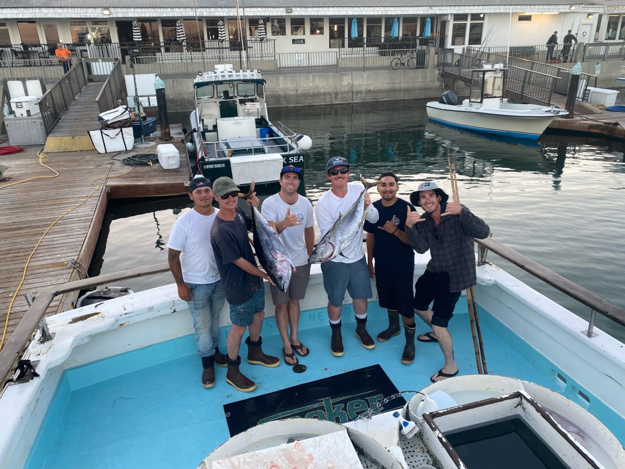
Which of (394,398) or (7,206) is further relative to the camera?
(7,206)

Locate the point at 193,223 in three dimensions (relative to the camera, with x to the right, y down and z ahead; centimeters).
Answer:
(-95, -8, 341)

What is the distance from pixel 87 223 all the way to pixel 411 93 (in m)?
22.3

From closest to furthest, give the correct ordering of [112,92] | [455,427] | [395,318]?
[455,427] < [395,318] < [112,92]

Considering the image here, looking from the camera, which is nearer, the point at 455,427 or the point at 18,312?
the point at 455,427

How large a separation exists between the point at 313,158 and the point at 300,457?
14.3 meters

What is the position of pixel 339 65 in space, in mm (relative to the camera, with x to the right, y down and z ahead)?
(1706, -10603, 26828)

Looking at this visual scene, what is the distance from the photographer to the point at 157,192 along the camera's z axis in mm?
11289

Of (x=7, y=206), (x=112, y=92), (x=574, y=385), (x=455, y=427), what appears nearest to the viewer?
(x=455, y=427)

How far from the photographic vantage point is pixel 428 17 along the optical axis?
1144 inches

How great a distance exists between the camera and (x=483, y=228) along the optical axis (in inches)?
129

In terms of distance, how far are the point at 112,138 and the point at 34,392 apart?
12.4 metres

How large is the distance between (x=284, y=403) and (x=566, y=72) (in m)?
22.3

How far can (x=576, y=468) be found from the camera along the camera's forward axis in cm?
193

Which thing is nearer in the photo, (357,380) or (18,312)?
(357,380)

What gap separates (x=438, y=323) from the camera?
364cm

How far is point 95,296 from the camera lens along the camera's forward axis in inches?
239

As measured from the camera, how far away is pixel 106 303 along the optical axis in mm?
3947

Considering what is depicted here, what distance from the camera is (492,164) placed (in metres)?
14.6

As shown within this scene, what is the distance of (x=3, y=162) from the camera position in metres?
13.0

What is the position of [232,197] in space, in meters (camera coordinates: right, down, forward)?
(-0.60, -0.28, 3.23)

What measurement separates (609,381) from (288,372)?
2.49 meters

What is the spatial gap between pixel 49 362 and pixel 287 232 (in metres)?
2.07
